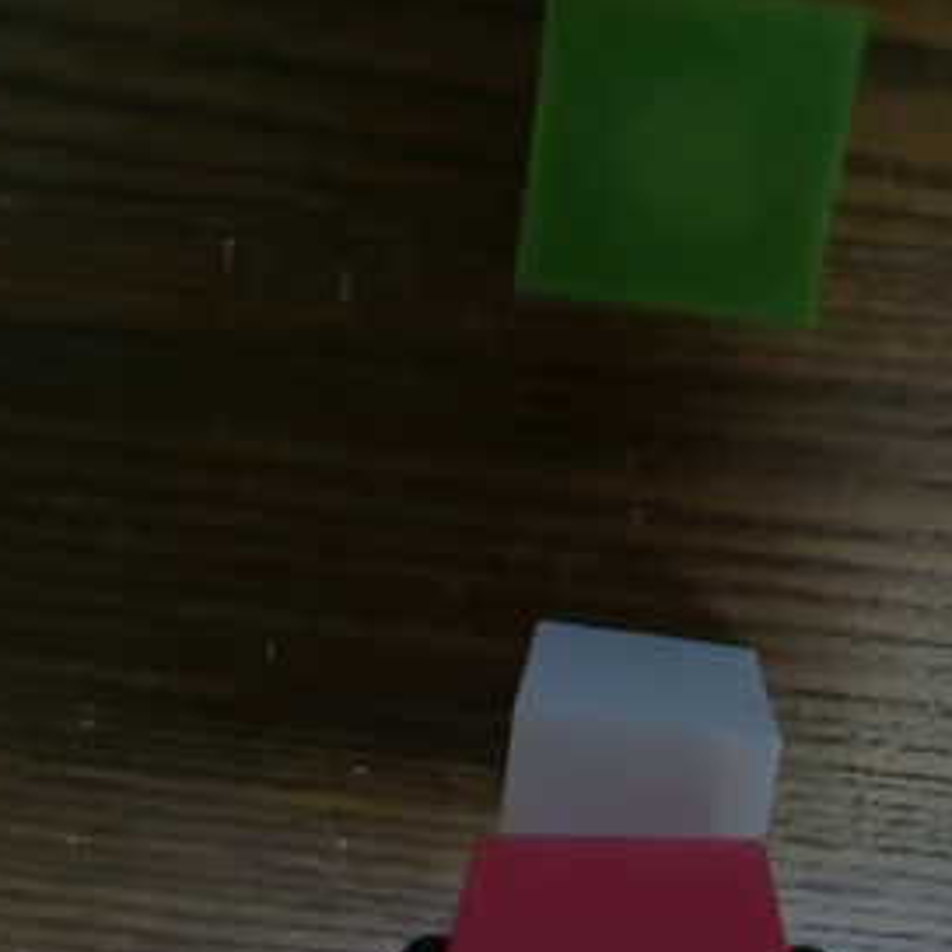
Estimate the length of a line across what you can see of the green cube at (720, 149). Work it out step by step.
True size ~ 2.5 cm
Opposite edges: (535, 126), (840, 165)
Size in pixels = sqrt((840 - 535)**2 + (165 - 126)**2) = 307 px
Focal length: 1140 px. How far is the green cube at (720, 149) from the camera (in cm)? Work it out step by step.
Depth = focal length * true size / size in pixels = 1140 * 2.5 / 307 = 9.3 cm
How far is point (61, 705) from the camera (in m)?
0.136
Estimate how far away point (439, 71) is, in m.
0.116
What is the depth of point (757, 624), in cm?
13.1
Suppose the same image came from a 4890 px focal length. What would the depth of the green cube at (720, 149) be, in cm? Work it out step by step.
Depth = focal length * true size / size in pixels = 4890 * 2.5 / 307 = 39.8 cm
